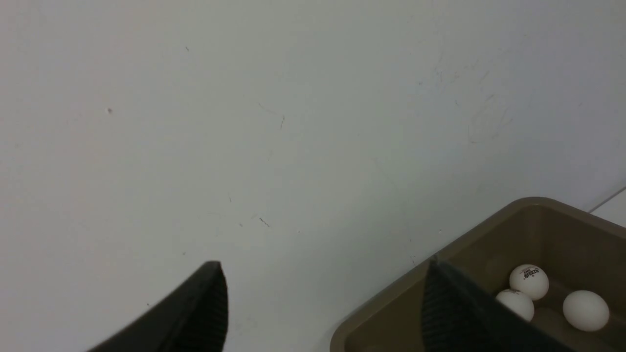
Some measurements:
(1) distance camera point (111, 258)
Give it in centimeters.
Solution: 30.1 cm
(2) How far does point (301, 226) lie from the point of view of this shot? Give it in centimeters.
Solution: 37.3 cm
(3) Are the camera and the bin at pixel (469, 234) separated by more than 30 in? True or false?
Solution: false
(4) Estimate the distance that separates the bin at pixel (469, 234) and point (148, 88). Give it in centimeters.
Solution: 35.2 cm
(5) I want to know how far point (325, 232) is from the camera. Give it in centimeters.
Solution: 38.9 cm
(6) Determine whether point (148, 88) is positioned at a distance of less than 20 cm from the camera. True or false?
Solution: false
